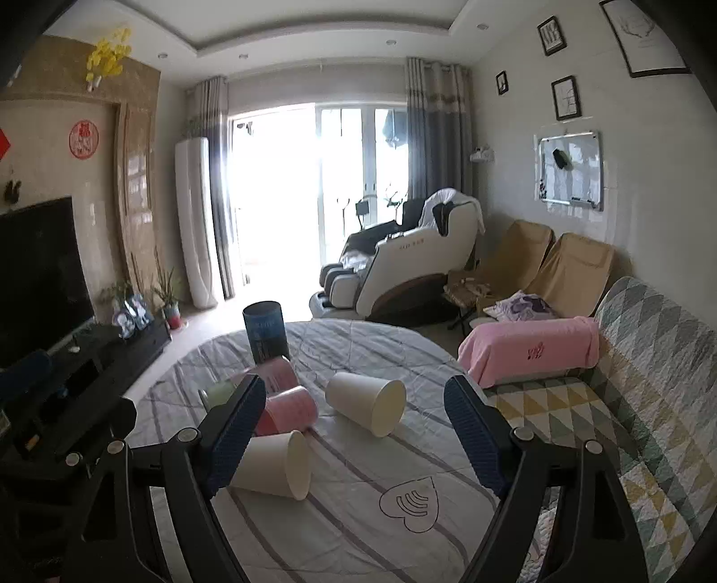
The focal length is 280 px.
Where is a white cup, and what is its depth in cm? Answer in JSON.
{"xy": [369, 402], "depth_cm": 29.7}
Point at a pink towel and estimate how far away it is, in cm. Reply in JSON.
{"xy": [498, 351], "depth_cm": 80.6}
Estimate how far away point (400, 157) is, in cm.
264.0
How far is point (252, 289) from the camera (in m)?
3.028
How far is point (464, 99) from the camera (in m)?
2.102
